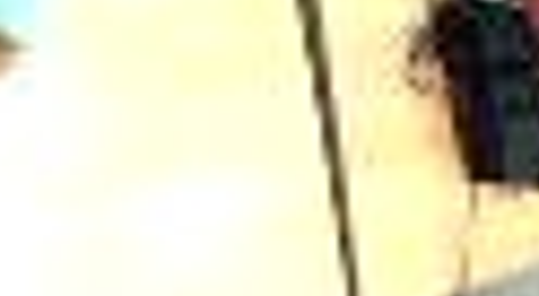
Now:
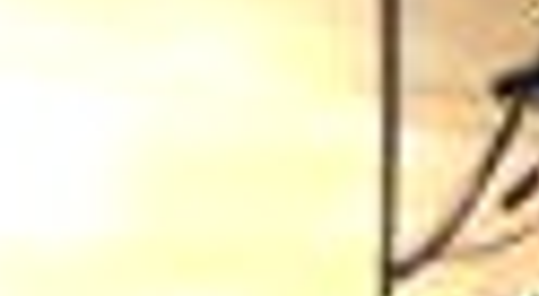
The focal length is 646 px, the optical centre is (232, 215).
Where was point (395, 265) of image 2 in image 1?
out of view
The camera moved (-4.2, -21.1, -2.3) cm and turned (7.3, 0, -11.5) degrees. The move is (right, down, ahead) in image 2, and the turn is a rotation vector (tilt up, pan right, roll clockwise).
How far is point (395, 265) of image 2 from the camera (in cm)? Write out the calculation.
In image 1: out of view, so can't triangulate
Estimated depth ≈ 58.5 cm
